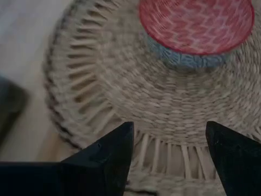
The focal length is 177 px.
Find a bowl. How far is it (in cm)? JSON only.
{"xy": [196, 24], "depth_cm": 18.1}
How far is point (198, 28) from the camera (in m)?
0.180
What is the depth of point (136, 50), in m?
0.232
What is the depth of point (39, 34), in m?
0.240
